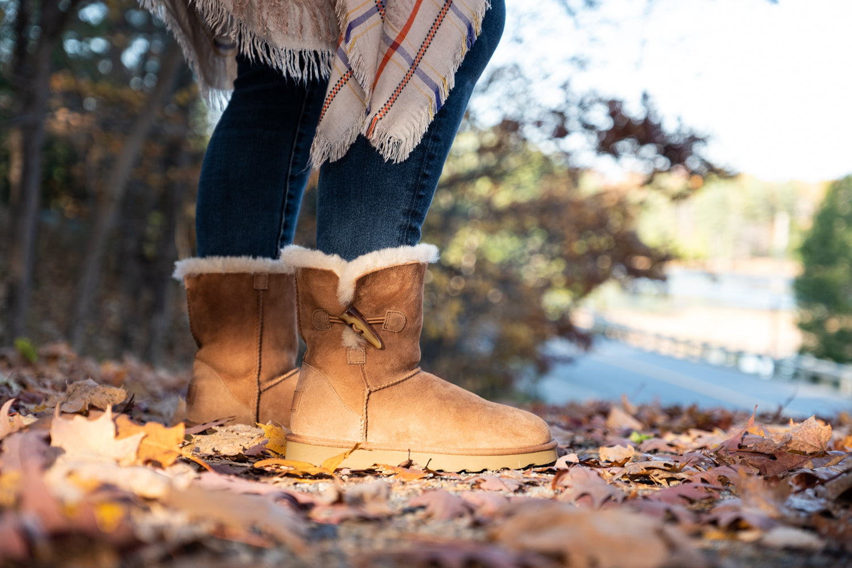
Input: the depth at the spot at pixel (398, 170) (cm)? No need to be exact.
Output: 81
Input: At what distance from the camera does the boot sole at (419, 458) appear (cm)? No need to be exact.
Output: 82
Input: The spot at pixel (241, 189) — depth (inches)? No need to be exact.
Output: 36
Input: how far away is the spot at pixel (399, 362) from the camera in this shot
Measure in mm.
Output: 833
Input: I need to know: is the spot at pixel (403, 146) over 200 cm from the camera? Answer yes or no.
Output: no
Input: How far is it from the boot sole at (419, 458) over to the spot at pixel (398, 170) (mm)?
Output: 291
